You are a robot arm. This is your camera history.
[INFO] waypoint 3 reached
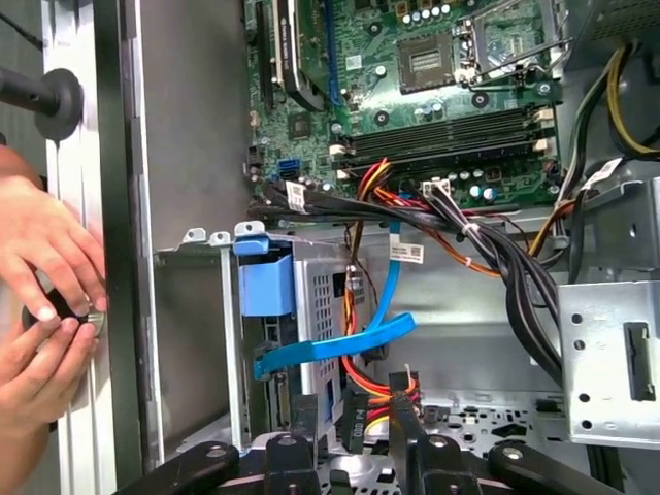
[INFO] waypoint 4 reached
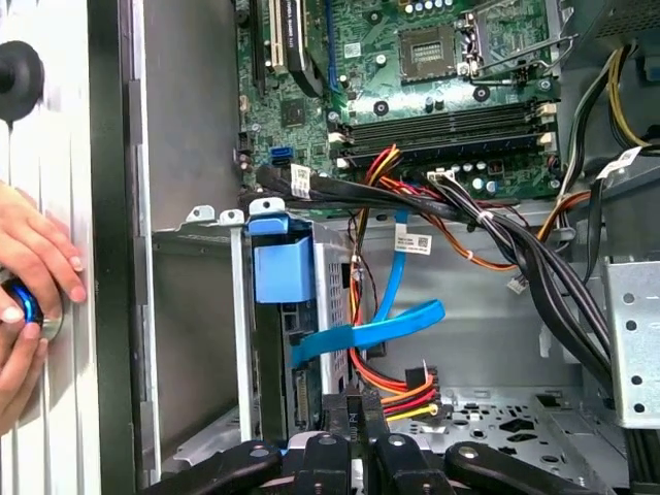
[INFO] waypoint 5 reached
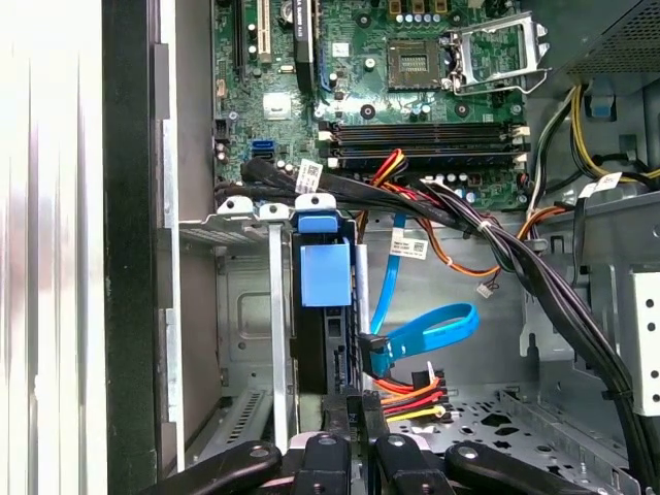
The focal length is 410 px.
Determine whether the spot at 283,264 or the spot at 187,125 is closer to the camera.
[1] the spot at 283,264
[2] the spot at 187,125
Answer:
1
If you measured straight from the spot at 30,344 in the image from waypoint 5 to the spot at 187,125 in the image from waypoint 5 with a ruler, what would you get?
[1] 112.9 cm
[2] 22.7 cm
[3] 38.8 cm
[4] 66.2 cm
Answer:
2
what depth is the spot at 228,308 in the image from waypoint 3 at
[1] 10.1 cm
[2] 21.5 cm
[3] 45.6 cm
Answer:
2
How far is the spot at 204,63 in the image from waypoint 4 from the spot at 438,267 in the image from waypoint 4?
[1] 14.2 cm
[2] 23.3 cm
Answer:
2
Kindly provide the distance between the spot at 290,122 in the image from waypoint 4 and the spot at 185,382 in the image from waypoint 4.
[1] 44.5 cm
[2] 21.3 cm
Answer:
2
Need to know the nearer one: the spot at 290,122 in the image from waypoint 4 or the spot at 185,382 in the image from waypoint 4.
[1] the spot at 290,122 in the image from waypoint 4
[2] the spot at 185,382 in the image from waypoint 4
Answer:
2
